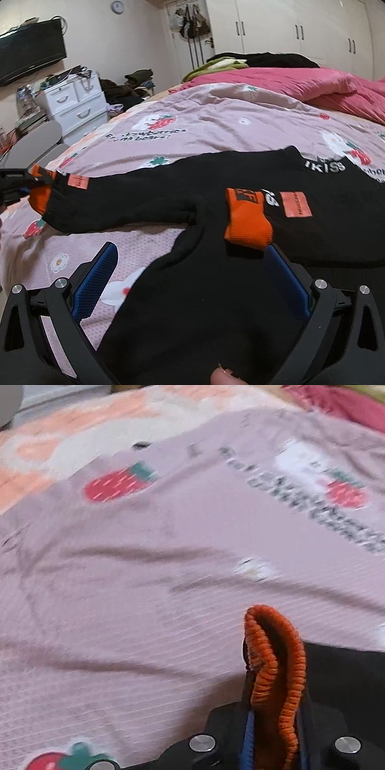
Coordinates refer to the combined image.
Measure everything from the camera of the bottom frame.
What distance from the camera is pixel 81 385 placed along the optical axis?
1.112 meters

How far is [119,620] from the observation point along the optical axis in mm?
206

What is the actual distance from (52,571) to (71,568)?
0.014m

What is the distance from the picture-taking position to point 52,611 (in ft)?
0.647

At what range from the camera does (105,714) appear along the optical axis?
165 mm

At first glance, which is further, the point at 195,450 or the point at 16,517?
the point at 195,450

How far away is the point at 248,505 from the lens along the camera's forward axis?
1.035ft

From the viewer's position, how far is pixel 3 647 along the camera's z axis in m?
0.165

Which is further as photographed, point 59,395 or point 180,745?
point 59,395

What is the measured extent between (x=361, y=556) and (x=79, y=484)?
295mm

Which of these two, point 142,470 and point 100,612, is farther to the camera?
point 142,470

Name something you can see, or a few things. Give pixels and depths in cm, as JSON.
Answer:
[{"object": "bed", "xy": [116, 596], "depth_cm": 21.7}]

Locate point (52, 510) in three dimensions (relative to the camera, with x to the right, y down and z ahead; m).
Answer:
(-0.118, -0.055, 0.245)

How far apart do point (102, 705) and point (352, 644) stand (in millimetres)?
193

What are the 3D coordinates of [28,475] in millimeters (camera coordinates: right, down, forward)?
(-166, -99, 279)

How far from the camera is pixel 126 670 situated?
18.5 cm

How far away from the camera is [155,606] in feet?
0.720

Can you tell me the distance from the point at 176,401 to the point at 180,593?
1.343 ft
